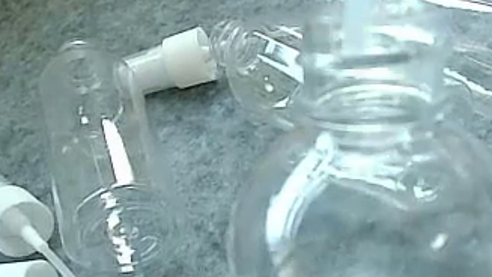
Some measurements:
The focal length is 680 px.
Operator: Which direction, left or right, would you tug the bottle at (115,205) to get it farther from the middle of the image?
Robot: left
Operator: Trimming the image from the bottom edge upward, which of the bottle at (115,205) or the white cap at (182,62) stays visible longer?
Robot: the white cap
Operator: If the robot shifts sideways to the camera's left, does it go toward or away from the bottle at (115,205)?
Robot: toward
